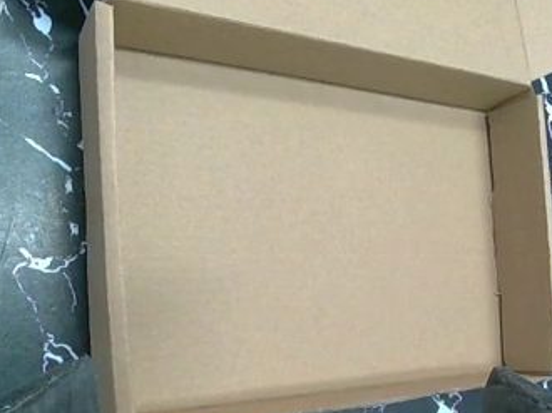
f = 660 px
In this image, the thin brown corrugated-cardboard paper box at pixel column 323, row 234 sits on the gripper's right.
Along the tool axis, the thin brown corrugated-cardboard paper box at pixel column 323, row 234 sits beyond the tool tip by 11 centimetres.
